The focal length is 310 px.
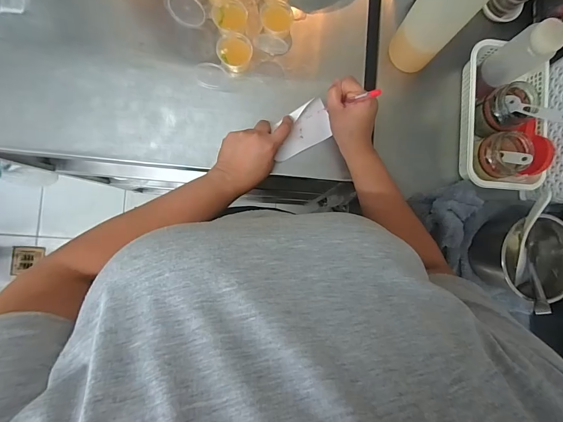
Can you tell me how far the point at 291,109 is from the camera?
1.632ft

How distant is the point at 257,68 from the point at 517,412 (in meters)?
0.503

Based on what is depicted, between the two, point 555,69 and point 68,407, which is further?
point 555,69

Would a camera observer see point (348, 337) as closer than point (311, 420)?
No

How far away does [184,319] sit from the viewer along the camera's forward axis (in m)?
0.184

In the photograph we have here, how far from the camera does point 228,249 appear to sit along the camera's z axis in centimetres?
21.8

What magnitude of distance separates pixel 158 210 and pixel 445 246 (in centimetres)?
39.2

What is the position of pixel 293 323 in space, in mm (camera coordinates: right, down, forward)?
(8, 67, 187)

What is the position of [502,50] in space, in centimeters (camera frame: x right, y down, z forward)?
(31.6, -22.9, 41.9)

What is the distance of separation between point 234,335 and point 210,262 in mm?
50

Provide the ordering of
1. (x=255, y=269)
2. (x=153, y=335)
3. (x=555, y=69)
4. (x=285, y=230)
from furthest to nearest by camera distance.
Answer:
(x=555, y=69) > (x=285, y=230) > (x=255, y=269) > (x=153, y=335)

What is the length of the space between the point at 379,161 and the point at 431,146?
15.2cm

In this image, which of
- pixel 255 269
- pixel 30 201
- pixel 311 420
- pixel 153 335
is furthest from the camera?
pixel 30 201

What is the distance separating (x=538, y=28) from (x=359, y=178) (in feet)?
0.955

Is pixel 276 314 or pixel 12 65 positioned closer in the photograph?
pixel 276 314

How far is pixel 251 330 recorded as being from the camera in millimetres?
183

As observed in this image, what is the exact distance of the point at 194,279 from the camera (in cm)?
20.0

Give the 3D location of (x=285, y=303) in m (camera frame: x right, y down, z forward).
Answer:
(0.003, 0.058, 0.198)

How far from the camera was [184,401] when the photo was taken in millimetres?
154

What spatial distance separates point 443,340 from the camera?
0.651 feet

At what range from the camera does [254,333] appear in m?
0.182

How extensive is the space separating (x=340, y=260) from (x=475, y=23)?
22.47 inches

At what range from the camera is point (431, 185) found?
19.86 inches
